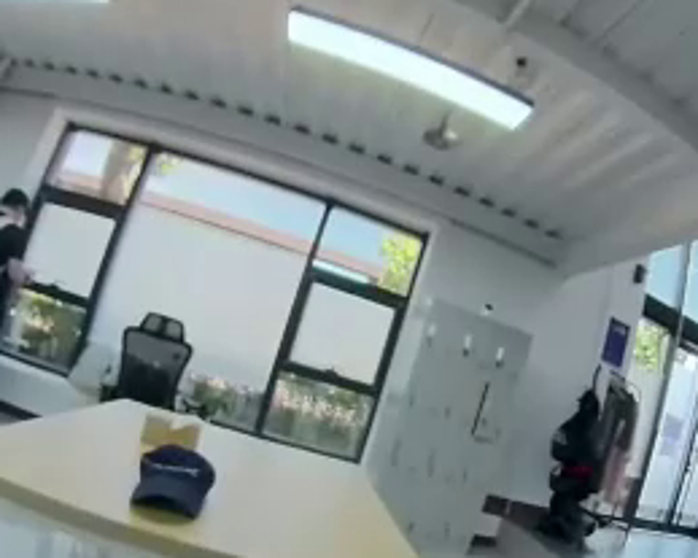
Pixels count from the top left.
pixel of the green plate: Green plate not found.
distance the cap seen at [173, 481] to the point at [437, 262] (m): 3.1
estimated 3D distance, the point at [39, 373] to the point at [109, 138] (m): 2.2
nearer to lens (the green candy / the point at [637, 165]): Can't see any green candy.
